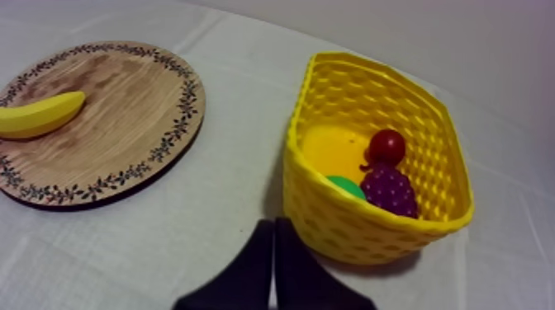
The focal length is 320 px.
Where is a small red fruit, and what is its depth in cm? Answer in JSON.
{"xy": [386, 146], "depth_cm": 36.1}
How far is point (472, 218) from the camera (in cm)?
37.3
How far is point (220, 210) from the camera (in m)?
0.298
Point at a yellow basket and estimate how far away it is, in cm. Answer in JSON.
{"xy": [372, 227], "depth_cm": 22.0}
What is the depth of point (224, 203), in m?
0.304
